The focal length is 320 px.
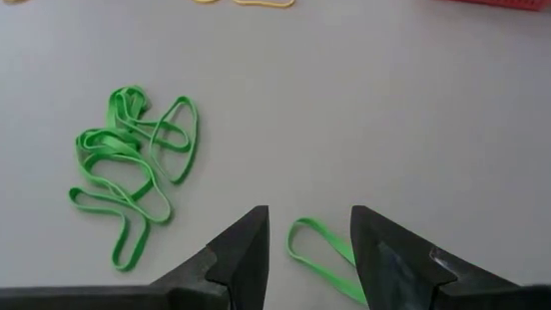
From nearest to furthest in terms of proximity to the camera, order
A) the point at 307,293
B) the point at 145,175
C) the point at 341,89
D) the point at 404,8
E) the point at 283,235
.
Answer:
the point at 307,293
the point at 283,235
the point at 145,175
the point at 341,89
the point at 404,8

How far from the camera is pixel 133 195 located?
20.9 centimetres

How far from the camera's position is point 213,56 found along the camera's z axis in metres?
0.30

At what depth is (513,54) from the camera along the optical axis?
1.039 feet

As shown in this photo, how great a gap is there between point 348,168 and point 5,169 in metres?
0.24

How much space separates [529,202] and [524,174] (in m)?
0.02

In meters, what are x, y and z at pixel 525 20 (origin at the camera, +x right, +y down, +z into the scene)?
(0.276, -0.149, 0.354)

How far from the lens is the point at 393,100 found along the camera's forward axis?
27.2 centimetres

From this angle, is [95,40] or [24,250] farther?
[95,40]

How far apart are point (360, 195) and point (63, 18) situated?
0.34m

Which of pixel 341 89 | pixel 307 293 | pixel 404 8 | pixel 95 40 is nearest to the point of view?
pixel 307 293

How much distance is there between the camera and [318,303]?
0.18 m

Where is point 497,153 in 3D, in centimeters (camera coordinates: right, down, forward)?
(17.0, -0.1, 24.2)

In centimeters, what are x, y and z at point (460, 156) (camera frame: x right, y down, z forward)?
(13.9, 0.2, 23.9)

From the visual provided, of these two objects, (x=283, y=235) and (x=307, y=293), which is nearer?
(x=307, y=293)

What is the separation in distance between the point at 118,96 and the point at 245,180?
122 mm

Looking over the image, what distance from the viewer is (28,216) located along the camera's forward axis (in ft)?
0.66

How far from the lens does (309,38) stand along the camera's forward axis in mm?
320

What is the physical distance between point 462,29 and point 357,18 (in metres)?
0.11

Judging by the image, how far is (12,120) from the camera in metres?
0.25

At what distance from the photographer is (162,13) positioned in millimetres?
339

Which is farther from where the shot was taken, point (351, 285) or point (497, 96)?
point (497, 96)

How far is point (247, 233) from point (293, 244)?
0.12 meters
